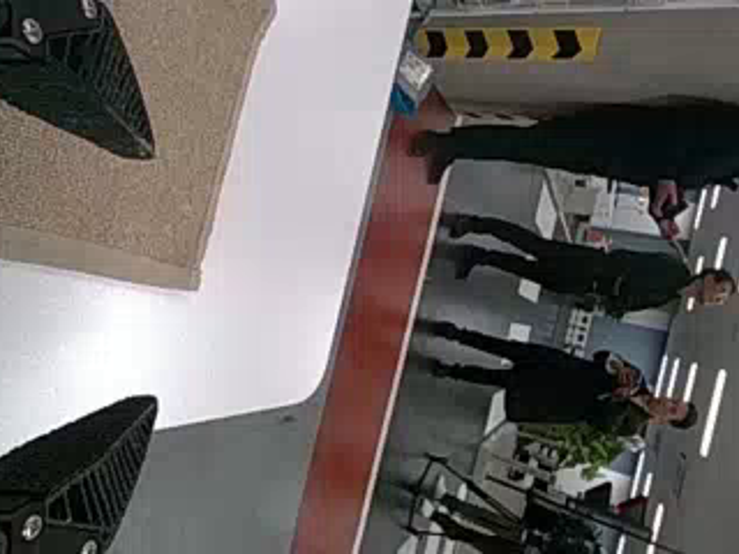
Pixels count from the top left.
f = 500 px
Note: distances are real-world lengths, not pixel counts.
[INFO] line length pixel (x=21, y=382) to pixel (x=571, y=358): 3.48 metres
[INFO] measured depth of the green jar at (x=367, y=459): green jar not visible
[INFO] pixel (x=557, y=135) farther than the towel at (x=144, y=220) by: 2.16 metres
